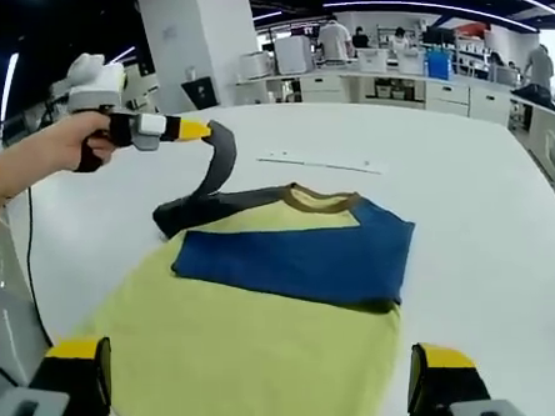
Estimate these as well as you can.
Comparing point (x=448, y=259) and the yellow-green shirt at (x=254, y=366), the more distant object is point (x=448, y=259).
Point (x=133, y=128) appears at a camera distance of 252 mm.
Looking through the camera, the thin white strip at (x=323, y=161) is about 576 mm away.
The camera depth at point (x=343, y=126) is 774 mm.
